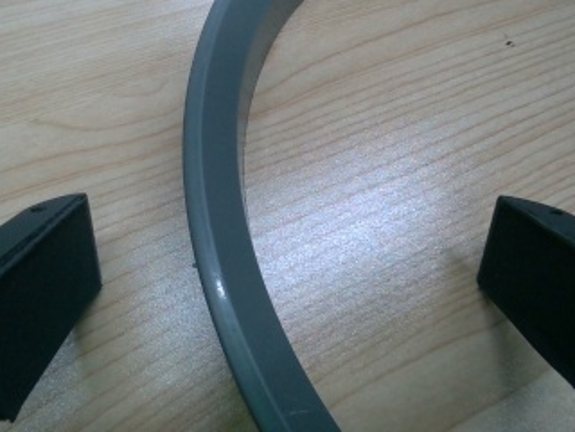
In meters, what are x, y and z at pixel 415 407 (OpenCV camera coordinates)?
(0.028, 0.042, 0.088)

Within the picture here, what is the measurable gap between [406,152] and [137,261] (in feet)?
0.26

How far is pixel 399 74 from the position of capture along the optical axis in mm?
124

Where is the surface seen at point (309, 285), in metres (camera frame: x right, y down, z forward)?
(0.005, 0.017, 0.096)

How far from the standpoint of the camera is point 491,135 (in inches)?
4.63

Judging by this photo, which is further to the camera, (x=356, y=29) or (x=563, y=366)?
(x=356, y=29)

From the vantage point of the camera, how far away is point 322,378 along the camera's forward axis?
8.8cm

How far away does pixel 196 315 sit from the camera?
92 mm

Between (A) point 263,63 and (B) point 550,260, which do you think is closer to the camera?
(B) point 550,260

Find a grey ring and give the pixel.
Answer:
(230,270)

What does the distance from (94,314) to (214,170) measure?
4.6cm

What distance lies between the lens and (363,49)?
5.03 inches

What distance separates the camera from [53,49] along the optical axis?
4.72 inches

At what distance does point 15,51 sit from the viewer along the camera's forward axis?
0.12 metres

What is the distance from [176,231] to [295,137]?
0.04m

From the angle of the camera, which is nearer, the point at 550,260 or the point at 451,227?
the point at 550,260

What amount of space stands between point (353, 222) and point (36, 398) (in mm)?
85

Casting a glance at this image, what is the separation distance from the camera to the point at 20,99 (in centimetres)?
11.2
